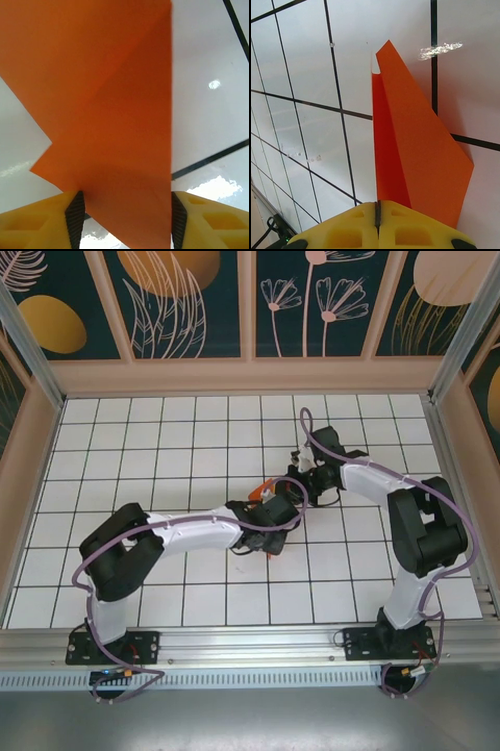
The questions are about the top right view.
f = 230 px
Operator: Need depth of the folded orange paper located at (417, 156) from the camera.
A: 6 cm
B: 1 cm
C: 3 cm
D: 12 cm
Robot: D
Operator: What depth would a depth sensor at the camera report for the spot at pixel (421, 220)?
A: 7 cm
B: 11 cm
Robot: A
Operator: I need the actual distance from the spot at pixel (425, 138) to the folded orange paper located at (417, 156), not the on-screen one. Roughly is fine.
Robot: 1 cm
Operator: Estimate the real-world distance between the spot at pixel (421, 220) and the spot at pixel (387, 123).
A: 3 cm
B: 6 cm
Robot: B
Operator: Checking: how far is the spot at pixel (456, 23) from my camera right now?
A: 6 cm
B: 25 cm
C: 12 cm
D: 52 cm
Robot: C
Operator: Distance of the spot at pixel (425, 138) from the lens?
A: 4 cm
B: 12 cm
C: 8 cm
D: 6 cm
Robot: B
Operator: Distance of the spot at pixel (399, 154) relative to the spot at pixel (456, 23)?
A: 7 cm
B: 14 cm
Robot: A
